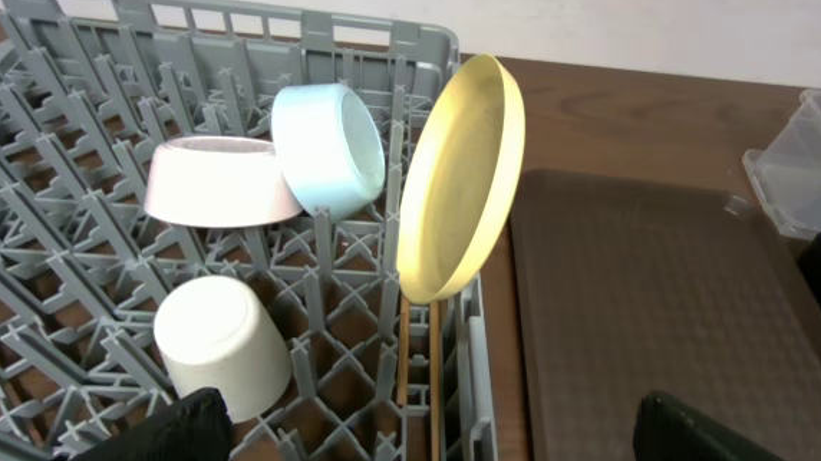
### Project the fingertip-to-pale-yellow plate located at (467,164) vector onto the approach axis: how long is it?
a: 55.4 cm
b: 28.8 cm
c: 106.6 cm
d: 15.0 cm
b: 28.8 cm

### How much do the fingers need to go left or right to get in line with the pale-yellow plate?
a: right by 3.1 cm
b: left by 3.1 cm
a: right by 3.1 cm

